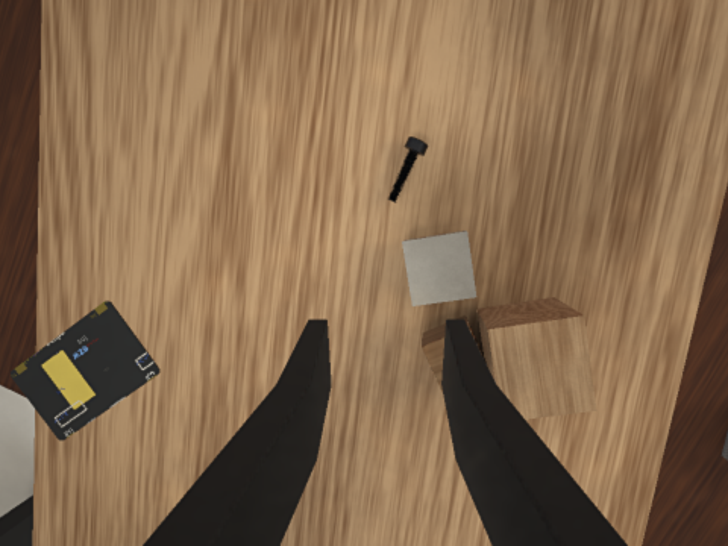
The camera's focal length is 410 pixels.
Camera distance of the bolt at (x=407, y=166)? 21.2cm.
Camera distance of point (x=123, y=84)? 24.0cm.
Camera distance of the block at (x=439, y=269)? 20.5cm.
Camera distance of the card at (x=85, y=370)? 26.6cm.
Camera distance of point (x=646, y=470)? 21.7cm.
Camera distance of point (x=345, y=131)? 22.3cm.
Is point (x=32, y=100) or point (x=546, y=328) the nearer one? Point (x=546, y=328).
